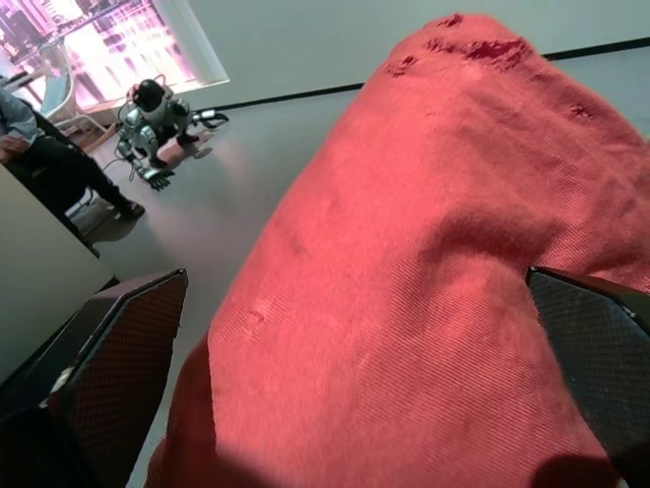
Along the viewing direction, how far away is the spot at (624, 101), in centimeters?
Relative to the camera, the spot at (624, 101) sits at a depth of 116 cm.
